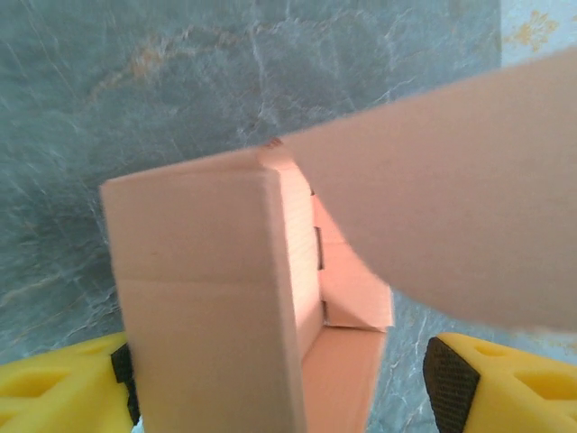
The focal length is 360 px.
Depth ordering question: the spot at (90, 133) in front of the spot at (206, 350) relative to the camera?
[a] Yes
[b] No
b
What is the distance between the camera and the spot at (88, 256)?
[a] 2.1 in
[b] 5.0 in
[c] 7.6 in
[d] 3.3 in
b
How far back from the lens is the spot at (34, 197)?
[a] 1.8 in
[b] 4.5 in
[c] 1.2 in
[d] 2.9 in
b
